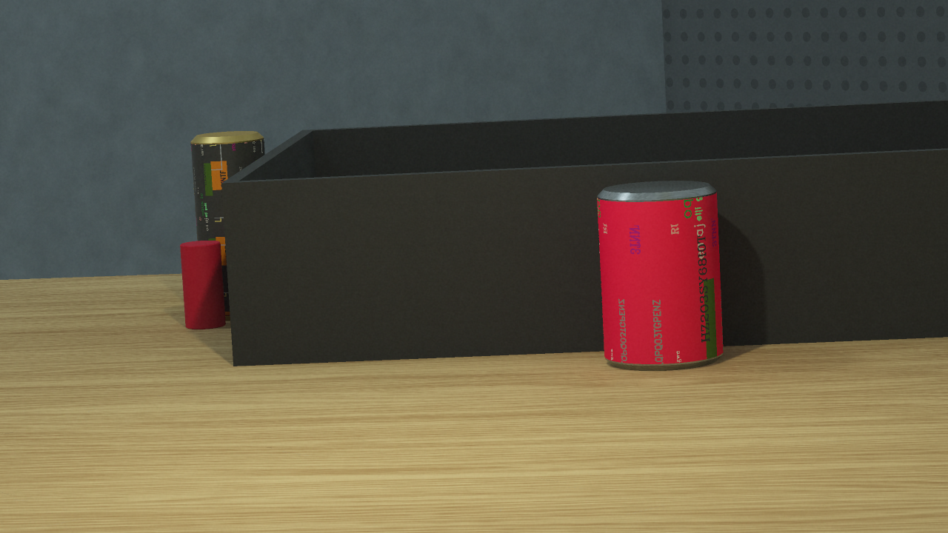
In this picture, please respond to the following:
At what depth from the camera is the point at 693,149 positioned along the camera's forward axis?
2078 mm

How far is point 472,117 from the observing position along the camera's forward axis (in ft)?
19.552

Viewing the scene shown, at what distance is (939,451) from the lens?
4.435ft

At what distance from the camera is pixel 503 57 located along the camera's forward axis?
19.716 ft

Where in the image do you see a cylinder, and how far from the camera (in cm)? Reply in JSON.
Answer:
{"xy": [203, 284], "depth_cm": 188.6}

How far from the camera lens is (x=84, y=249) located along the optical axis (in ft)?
17.352

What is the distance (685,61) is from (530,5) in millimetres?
463

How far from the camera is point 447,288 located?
1.710m

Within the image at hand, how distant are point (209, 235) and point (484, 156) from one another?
0.271 m

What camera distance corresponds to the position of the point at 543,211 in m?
1.699

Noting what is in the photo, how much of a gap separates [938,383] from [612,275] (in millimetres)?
216

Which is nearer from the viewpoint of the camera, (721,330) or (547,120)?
(721,330)

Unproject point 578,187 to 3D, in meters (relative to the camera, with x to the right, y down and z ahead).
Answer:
(0.067, -0.050, 1.696)

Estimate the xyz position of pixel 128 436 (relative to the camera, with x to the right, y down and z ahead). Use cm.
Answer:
(-19.6, 9.7, 150.8)

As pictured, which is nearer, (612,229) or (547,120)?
(612,229)

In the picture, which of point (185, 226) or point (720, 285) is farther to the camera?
point (185, 226)

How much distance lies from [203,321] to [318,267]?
20.2cm

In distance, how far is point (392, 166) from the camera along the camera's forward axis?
2095 mm
